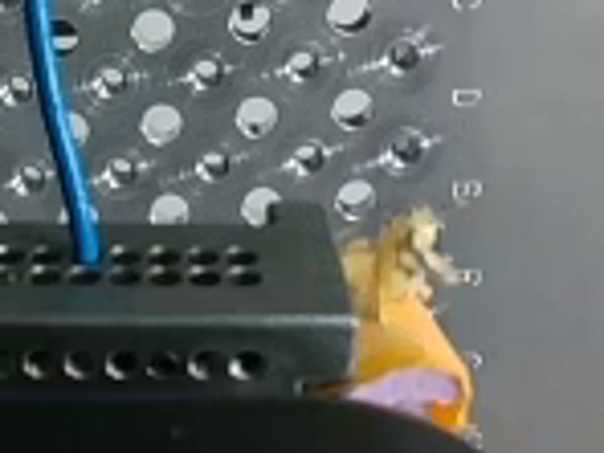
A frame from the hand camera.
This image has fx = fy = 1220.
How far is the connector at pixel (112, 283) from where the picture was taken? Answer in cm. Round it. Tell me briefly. Roughly 12 cm.
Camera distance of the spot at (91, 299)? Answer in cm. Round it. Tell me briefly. It's 12 cm away.
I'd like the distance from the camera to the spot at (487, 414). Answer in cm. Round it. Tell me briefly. Roughly 29 cm.
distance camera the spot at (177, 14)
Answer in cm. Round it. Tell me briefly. Depth: 25 cm.
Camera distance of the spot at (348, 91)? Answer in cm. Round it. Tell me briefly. That's 26 cm.
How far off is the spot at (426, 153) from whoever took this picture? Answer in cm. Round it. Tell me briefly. Maybe 27 cm.
